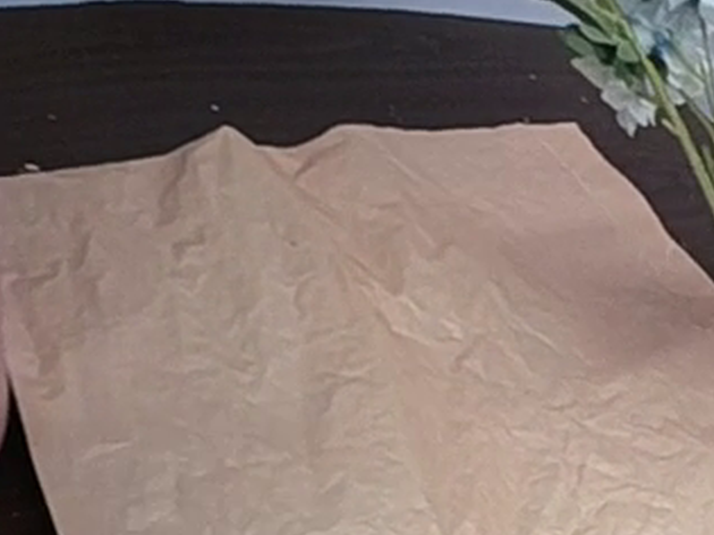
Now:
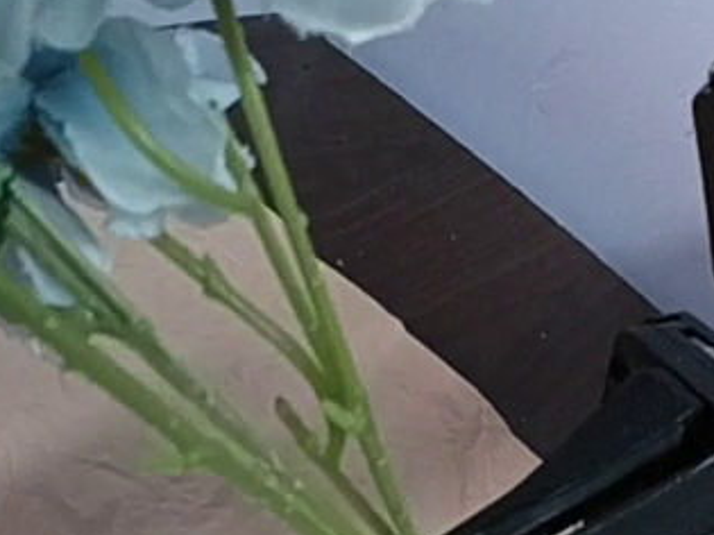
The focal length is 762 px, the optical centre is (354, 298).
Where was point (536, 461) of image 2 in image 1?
out of view
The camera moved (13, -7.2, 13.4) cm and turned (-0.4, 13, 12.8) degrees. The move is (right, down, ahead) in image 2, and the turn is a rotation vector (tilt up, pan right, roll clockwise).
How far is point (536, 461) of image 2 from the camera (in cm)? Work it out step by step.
In image 1: out of view, so can't triangulate
Depth: about 45.3 cm
